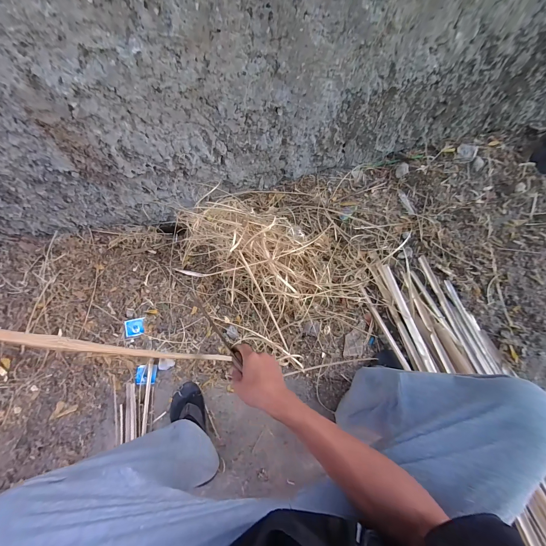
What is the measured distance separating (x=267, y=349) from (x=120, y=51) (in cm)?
86.1

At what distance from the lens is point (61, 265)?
937 millimetres

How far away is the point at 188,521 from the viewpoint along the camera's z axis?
0.368m

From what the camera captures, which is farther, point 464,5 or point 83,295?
point 83,295

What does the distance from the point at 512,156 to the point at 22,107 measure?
65.15 inches

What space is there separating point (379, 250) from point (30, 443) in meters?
1.278

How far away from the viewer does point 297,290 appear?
843mm

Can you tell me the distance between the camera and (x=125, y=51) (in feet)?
1.890

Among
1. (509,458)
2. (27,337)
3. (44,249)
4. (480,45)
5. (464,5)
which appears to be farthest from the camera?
(44,249)

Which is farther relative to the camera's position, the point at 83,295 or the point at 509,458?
the point at 83,295

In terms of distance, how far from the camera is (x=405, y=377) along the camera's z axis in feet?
1.560

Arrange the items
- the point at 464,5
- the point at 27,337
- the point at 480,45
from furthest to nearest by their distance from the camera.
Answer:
the point at 480,45 > the point at 464,5 > the point at 27,337

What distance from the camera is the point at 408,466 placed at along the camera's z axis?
388 millimetres

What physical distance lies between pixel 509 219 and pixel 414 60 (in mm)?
704

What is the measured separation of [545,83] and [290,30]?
3.413 feet

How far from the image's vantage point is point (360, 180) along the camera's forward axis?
1047 millimetres

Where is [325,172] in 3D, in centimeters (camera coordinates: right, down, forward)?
(21.3, -40.9, 104.3)

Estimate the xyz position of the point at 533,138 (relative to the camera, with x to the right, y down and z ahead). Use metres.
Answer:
(1.104, -0.569, 1.082)

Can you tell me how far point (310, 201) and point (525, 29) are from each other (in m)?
0.796

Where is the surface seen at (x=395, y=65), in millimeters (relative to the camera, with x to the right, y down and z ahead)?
(365, -619, 762)

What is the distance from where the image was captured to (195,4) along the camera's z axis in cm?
53.8

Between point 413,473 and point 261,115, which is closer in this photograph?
point 413,473

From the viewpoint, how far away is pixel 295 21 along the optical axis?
60.4 centimetres
